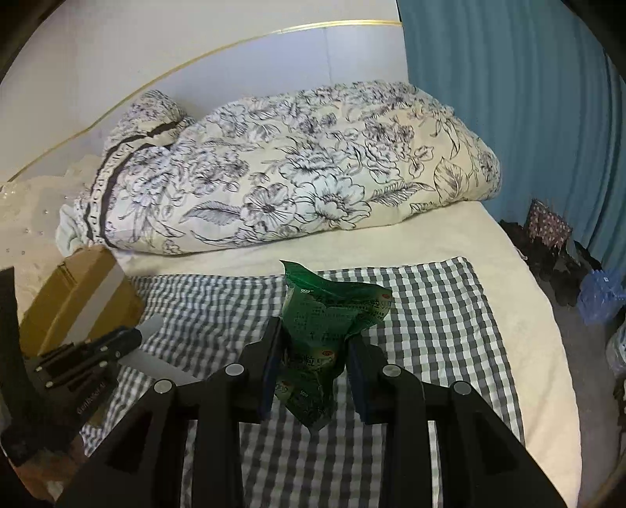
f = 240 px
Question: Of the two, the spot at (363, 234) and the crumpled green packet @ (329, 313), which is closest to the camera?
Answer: crumpled green packet @ (329, 313)

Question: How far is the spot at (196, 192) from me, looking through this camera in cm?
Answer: 42.4

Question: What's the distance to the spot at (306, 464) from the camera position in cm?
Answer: 17.7

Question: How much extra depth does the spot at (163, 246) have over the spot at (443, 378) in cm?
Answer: 24.0

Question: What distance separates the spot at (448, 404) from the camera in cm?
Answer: 5.6

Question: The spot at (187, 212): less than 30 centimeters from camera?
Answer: No

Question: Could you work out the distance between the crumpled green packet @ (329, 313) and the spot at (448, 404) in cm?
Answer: 6.5

